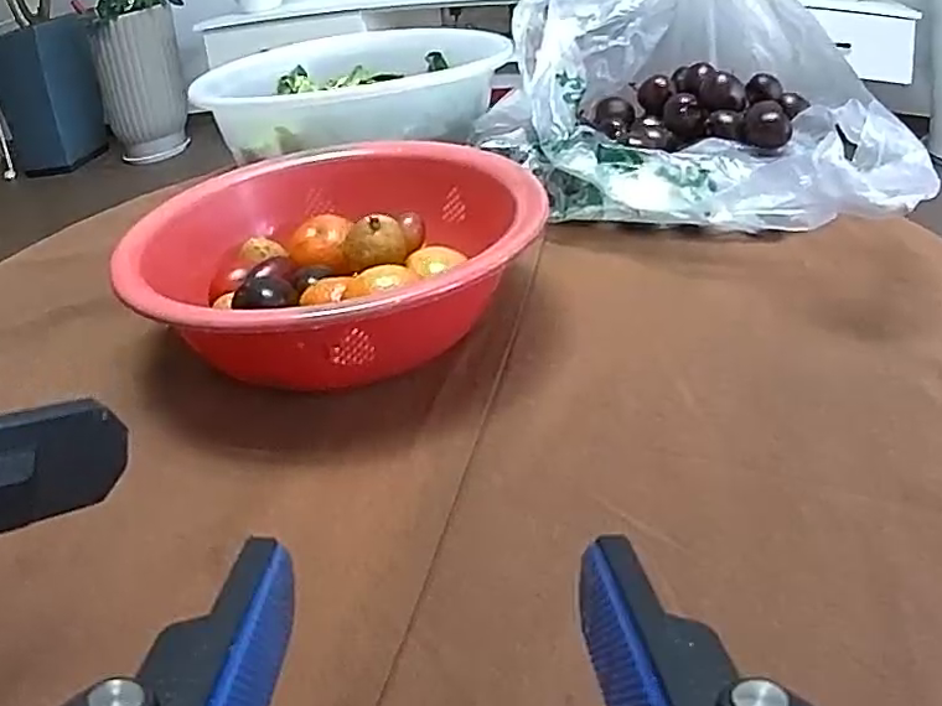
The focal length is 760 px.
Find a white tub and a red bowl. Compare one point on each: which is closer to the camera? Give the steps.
White tub: at (441, 104), depth: about 46.0 cm
Red bowl: at (482, 204), depth: about 37.0 cm
Depths: 37.0 < 46.0
Answer: red bowl
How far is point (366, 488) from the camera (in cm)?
26.6
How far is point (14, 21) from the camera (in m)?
2.25
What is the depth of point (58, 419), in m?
0.11
